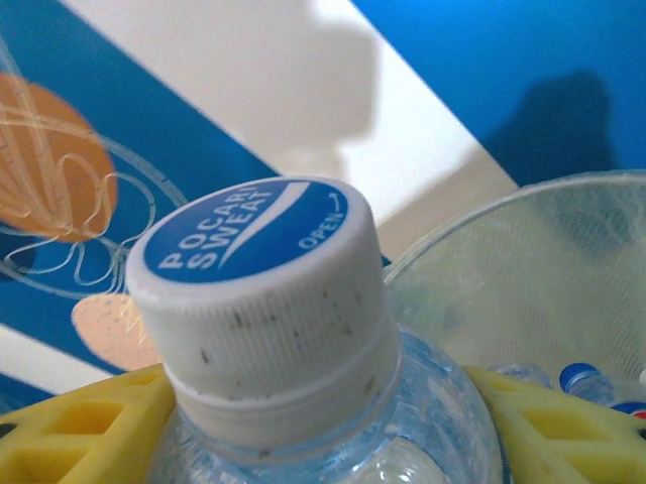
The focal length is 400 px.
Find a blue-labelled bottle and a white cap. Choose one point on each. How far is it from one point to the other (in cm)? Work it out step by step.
Blue-labelled bottle: pixel (299, 382), depth ≈ 5.6 cm
White cap: pixel (256, 282), depth ≈ 5.3 cm
Offset in the image plane ≈ 1.6 cm
Depth offset = 5.6 − 5.3 = 0.3 cm
Straight-line distance = √(offset in the image plane² + depth offset²) = √(1.6² + 0.3²) = 1.6 cm
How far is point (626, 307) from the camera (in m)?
0.26
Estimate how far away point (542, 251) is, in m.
0.26
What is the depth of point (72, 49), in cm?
26.6
